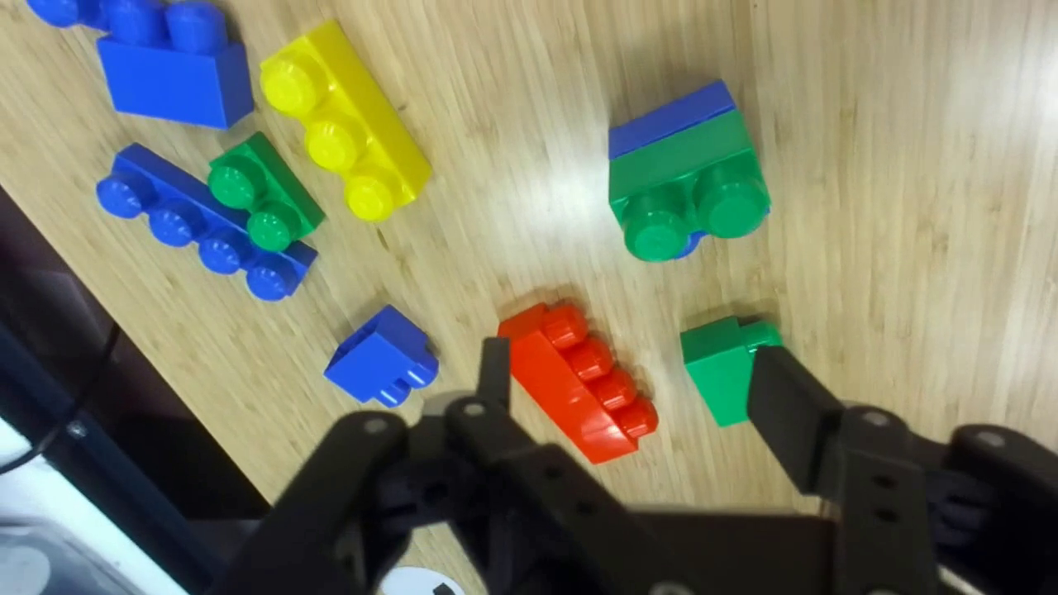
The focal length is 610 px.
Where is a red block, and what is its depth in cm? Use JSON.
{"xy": [582, 389], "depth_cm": 41.5}
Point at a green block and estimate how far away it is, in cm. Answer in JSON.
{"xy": [254, 184], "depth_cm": 35.5}
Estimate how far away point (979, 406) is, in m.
0.417
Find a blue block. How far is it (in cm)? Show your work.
Pixel: (383, 362)
Endpoints: (350, 393), (422, 332)
Span in pixels = sqrt((422 - 350)^2 + (393 - 332)^2) = 94 px
Real span ≈ 7.1 cm
Distance = focal length * real span / span in pixels = 610 * 7.1 / 94 = 46.1 cm
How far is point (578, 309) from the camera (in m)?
0.414
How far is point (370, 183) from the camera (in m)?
0.316
